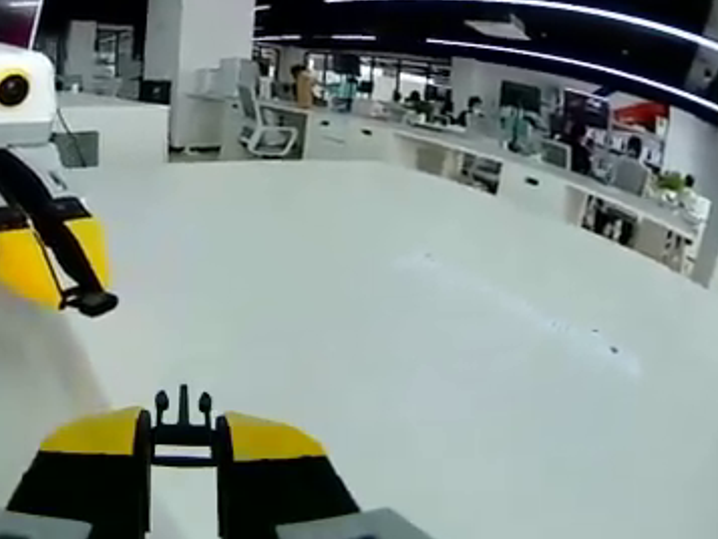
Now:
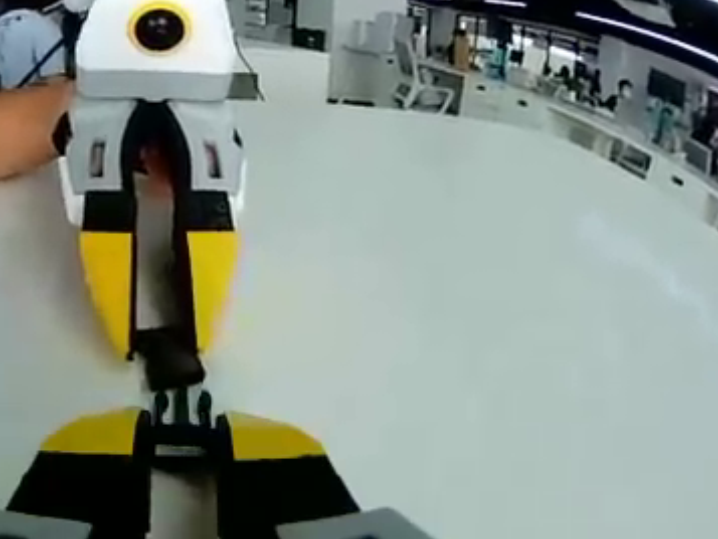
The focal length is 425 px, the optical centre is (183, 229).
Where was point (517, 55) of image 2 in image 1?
[367, 85]
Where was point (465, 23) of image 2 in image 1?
[313, 60]
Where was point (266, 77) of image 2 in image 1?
[107, 134]
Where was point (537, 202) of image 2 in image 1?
[343, 241]
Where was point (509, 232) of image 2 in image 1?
[297, 280]
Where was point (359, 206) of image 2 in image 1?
[139, 275]
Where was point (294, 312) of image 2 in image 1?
[52, 386]
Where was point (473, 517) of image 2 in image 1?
out of view
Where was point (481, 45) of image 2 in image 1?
[330, 80]
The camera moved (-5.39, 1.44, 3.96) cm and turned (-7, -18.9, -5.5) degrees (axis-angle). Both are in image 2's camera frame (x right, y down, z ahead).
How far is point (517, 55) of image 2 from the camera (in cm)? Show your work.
In image 1: (367, 85)
Lens distortion: too large to triangulate
Estimated depth: about 366.2 cm
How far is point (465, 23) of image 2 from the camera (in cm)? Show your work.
In image 1: (313, 60)
Lens distortion: too large to triangulate
Estimated depth: about 405.7 cm
